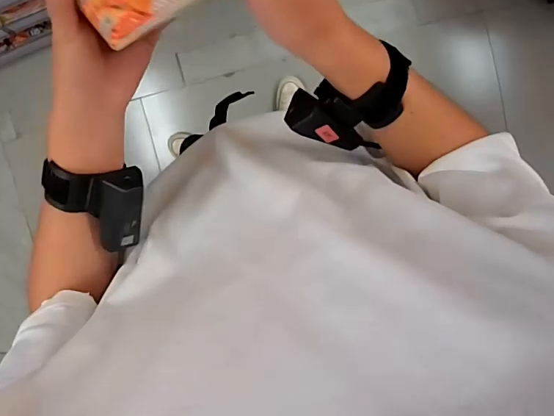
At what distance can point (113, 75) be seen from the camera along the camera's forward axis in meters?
0.304

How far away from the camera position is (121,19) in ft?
0.781

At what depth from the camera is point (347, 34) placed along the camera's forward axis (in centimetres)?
28.3

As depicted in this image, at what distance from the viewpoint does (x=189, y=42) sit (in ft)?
4.264

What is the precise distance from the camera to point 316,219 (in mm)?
297

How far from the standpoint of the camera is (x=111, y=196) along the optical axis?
0.318 meters

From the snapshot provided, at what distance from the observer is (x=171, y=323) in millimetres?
266

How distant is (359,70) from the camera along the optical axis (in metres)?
0.297

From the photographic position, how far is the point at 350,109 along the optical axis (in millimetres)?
336
